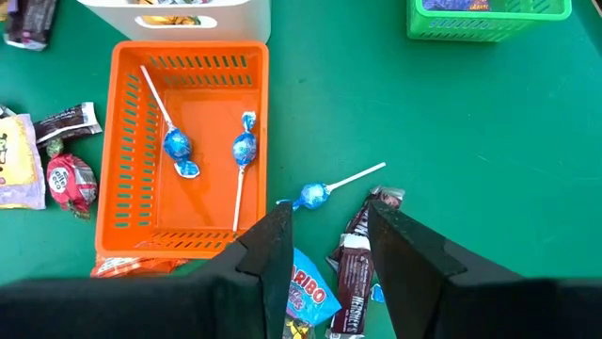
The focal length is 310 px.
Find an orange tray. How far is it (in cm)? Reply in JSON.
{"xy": [166, 213], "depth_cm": 25.7}
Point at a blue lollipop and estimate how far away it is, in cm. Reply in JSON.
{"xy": [316, 191], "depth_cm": 24.5}
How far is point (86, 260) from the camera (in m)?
0.255
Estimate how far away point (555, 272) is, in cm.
25.2
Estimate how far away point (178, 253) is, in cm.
20.0
